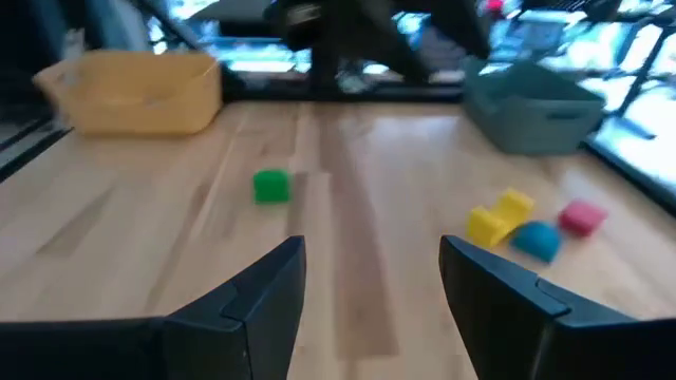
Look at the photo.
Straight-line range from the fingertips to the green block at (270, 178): 0.252 metres.
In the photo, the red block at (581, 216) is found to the right of the gripper.
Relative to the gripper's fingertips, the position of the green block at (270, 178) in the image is higher.
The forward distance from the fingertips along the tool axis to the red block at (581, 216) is 0.204 metres.
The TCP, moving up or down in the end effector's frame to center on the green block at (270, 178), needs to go 0.054 metres down.
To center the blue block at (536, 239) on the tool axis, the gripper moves 0.159 metres to the right and 0.091 metres down.
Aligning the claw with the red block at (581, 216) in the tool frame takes 0.217 metres to the right and 0.083 metres down.
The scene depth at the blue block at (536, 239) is 0.304 metres.
